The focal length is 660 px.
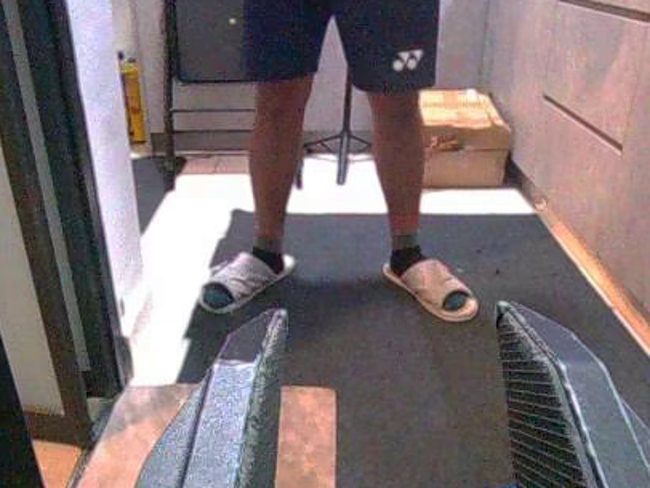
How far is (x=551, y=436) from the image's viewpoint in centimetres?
8.4

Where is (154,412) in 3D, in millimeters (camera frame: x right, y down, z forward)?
(-277, 273, 1053)

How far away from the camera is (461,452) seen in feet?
3.219

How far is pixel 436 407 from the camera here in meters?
1.069

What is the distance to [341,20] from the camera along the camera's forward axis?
46.15 inches

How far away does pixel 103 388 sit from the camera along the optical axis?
1.078 metres

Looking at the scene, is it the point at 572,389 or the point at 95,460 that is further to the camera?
the point at 95,460

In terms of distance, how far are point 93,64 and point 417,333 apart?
2.435 ft

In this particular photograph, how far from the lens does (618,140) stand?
132.2 centimetres

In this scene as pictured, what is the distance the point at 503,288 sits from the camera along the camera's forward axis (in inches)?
55.84

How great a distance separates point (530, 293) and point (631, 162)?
1.081 ft

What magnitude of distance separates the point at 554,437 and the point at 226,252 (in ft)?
4.920

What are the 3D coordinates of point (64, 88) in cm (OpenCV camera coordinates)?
(-36.2, -21.5, 90.1)

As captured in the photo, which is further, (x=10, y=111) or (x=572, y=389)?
(x=10, y=111)

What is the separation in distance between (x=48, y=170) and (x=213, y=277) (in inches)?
19.28

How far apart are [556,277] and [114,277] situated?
948mm

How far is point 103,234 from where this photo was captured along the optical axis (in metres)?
1.015

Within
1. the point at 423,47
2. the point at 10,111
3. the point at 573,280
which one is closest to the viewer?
the point at 10,111

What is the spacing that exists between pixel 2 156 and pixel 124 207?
326 millimetres

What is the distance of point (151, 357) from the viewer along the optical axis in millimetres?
1180

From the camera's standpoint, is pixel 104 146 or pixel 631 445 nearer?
pixel 631 445

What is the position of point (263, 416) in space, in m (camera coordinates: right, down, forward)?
(-0.008, 0.022, 0.084)

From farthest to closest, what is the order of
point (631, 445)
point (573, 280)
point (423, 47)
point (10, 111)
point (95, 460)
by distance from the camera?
point (573, 280)
point (423, 47)
point (95, 460)
point (10, 111)
point (631, 445)
